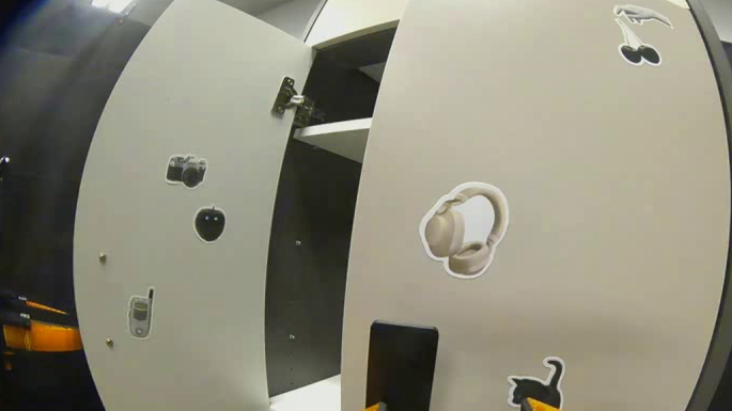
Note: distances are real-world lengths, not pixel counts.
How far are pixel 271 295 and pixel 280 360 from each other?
12.1 centimetres

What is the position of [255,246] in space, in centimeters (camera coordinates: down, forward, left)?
(5.6, 43.6, 14.9)

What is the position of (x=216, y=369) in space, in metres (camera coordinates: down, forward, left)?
(0.229, 0.371, 0.213)

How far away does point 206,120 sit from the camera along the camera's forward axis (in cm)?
36.3

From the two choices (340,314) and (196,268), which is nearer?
(196,268)

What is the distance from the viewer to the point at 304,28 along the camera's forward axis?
503 mm

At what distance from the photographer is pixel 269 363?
0.448 metres

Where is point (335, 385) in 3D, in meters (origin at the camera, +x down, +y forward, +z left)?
(0.345, 0.512, 0.071)

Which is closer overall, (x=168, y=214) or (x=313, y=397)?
(x=168, y=214)

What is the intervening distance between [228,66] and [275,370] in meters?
0.482

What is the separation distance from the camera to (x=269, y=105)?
1.431ft

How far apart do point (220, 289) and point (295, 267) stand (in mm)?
134

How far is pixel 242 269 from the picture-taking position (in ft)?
1.373

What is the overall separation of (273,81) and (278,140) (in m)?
0.095

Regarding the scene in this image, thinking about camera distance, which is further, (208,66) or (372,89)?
(372,89)

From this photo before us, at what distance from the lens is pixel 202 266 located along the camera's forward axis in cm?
37.0

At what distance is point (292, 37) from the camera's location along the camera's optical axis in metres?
0.446

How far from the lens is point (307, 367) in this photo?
0.509 meters

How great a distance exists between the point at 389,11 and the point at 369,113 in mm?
242

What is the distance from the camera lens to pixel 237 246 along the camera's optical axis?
0.414m

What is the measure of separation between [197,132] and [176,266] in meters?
0.168
